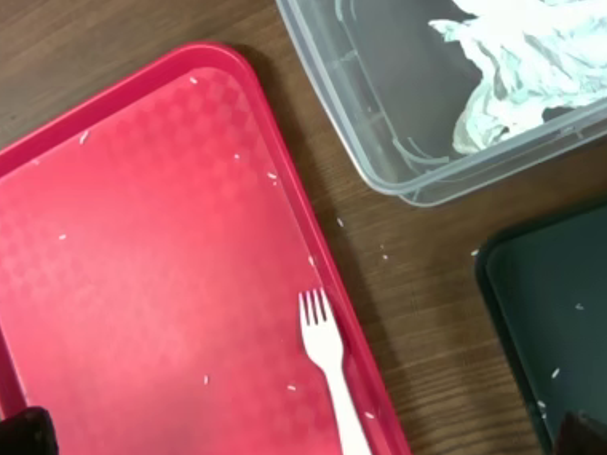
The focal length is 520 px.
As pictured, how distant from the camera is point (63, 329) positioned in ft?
1.349

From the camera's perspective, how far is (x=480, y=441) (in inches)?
13.08

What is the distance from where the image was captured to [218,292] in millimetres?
377

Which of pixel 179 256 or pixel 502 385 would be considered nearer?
pixel 502 385

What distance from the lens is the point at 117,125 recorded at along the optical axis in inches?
15.76

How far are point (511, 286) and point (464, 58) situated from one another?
15.0cm

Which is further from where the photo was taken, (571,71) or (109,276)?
(109,276)

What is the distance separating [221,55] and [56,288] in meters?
0.225

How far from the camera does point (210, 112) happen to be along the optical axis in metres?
0.382

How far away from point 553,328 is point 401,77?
0.188m

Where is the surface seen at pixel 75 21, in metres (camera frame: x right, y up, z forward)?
(-0.182, 0.164, 0.417)

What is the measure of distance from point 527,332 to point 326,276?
0.439 feet

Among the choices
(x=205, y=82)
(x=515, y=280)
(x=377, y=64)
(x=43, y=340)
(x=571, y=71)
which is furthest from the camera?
(x=43, y=340)

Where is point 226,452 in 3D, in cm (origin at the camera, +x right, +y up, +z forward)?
(-5.7, -16.5, 37.3)

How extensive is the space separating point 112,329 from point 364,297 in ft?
0.650

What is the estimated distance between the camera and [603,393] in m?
0.314

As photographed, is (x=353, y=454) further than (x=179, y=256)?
No

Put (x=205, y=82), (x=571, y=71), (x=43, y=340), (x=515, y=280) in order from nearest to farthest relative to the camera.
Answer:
(x=571, y=71)
(x=515, y=280)
(x=205, y=82)
(x=43, y=340)

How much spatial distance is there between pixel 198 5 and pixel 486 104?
223 mm

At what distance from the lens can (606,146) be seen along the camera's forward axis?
31.8 centimetres

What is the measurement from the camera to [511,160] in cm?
32.1

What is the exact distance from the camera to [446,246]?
34.0 cm

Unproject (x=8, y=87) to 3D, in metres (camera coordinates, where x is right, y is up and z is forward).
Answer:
(-0.245, 0.117, 0.433)
